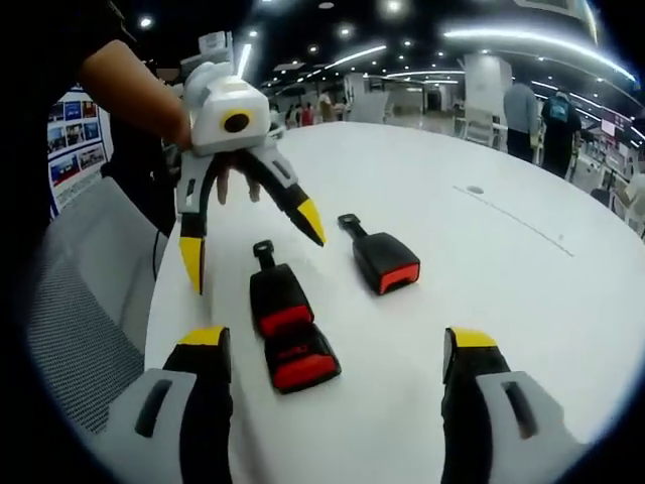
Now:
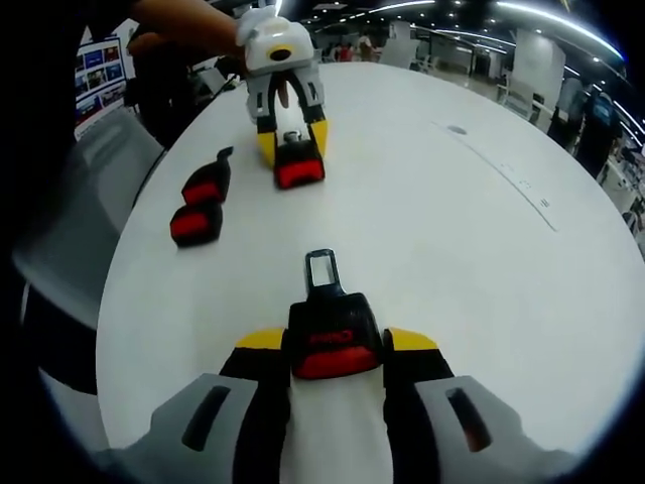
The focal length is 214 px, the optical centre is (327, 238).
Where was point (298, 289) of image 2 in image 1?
hidden
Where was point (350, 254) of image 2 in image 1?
hidden
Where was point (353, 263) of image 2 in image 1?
hidden
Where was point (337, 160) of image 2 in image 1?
hidden
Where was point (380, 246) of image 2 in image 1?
[493, 328]
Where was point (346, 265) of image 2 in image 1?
hidden
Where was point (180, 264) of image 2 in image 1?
[298, 413]
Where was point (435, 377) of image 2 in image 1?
on the gripper
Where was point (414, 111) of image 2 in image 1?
[429, 178]
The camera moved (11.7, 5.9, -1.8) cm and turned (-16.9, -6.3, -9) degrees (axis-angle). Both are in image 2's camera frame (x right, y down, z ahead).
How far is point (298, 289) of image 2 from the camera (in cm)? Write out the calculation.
Same point in image 1: hidden, so can't triangulate
Estimated depth ≈ 14.6 cm
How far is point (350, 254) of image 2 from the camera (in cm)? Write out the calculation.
Same point in image 1: hidden, so can't triangulate
Estimated depth ≈ 16.1 cm
